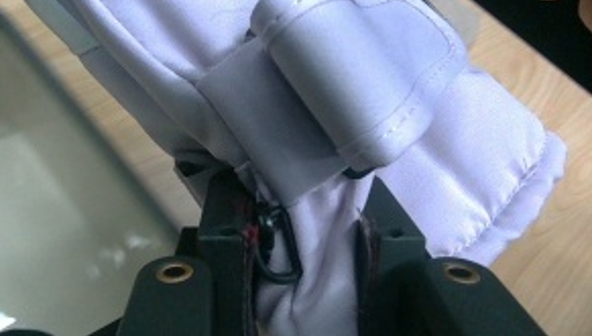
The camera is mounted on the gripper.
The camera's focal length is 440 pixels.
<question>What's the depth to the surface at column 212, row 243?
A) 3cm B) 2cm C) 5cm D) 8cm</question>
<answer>D</answer>
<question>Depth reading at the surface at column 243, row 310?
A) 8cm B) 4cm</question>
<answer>A</answer>
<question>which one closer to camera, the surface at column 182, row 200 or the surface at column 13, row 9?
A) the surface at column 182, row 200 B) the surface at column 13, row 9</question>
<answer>A</answer>
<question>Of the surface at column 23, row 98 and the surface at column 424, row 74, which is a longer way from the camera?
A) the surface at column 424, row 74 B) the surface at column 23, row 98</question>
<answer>B</answer>
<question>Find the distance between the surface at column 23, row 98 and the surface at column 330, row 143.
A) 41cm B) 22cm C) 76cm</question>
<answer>B</answer>
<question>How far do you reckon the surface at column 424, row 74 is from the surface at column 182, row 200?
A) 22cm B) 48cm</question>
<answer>A</answer>
